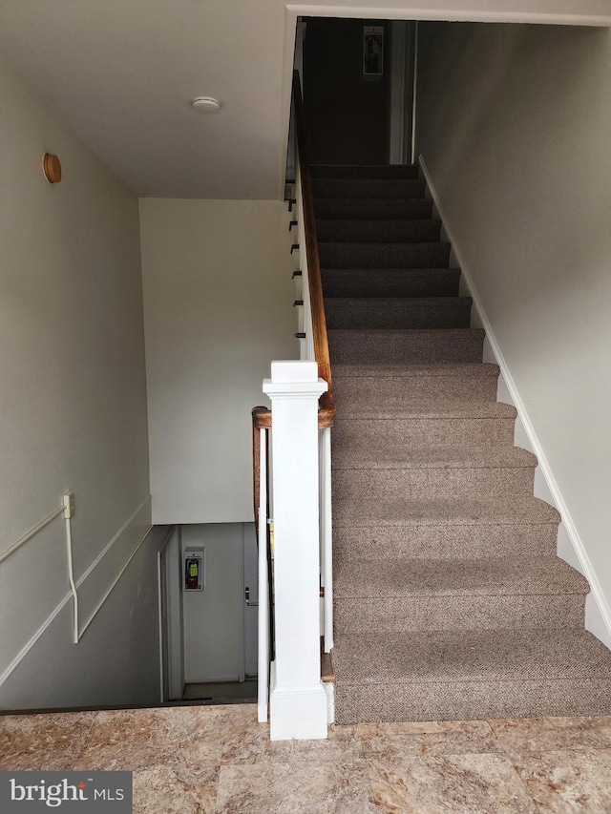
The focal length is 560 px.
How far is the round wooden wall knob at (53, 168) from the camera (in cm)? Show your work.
Edge pixels: (50, 153), (53, 185)
Actual size ~ 13.6 cm
Size in the image = sqrt((53 - 50)**2 + (185 - 153)**2) = 32 px
Depth = focal length * actual size / size in the image = 560 * 13.6 / 32 = 238.0 cm
